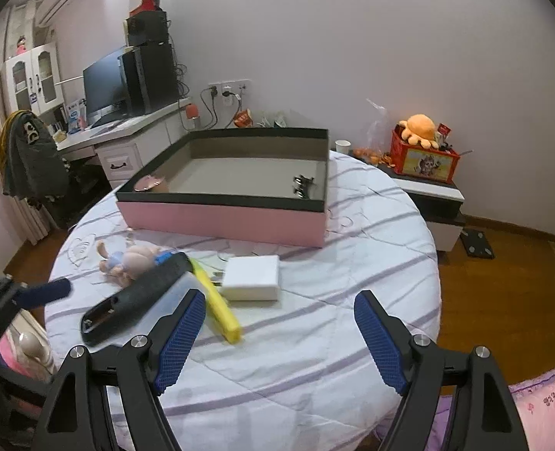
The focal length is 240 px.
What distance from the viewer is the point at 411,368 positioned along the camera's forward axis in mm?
61

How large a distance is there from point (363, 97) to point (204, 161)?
969 millimetres

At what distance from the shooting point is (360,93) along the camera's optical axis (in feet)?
3.324

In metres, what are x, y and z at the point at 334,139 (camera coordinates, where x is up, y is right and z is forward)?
(0.466, 0.304, 1.197)

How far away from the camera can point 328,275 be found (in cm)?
22.4

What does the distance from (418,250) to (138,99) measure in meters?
1.280

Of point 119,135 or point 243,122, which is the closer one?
point 119,135

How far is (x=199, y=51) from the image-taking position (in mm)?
1016

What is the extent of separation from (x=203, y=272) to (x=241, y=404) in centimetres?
12.5

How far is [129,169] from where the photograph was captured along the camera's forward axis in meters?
0.945

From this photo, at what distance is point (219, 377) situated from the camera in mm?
150

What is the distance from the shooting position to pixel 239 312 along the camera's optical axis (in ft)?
0.649

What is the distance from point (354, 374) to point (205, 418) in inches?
4.52

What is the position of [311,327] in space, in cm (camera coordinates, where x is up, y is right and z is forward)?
(-8.4, 2.8, 18.2)

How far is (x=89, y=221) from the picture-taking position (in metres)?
0.320

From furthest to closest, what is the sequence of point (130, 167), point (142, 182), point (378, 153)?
point (378, 153) > point (130, 167) > point (142, 182)

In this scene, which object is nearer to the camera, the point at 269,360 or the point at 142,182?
the point at 269,360

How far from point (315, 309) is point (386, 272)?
0.085m

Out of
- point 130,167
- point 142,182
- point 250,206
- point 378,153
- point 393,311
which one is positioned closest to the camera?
point 393,311

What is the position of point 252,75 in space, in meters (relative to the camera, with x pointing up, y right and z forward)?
(0.796, -0.134, 1.076)

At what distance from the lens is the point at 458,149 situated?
3.333ft

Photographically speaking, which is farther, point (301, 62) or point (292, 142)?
point (301, 62)

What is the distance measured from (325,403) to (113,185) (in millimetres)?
1324
